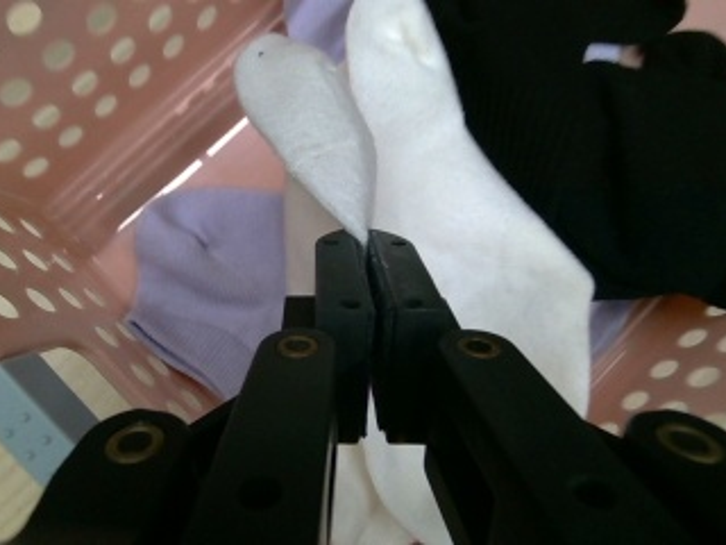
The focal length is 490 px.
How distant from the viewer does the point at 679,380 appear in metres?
0.17

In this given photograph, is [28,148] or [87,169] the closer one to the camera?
[28,148]

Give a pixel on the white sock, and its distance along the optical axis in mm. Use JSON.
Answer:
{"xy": [457, 228], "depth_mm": 162}

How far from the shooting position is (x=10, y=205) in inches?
5.78

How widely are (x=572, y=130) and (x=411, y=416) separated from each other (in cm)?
12.8

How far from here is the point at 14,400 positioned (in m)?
0.09

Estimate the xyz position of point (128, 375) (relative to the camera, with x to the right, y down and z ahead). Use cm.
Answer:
(-6.5, 2.8, 13.1)

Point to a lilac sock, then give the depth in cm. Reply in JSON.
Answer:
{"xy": [214, 266], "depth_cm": 17.1}

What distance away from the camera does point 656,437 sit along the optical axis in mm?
63

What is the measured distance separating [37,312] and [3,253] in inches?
0.90

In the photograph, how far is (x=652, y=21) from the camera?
198 millimetres

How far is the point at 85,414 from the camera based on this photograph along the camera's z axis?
10.1 centimetres

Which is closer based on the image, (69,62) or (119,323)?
(69,62)

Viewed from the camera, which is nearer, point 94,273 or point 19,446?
point 19,446

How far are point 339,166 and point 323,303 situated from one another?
0.04m

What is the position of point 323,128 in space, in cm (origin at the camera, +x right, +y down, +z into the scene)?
(-0.9, -3.2, 11.0)

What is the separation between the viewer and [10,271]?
0.387 feet

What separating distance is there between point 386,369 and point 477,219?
9.1 cm

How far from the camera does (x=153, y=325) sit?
6.44 inches
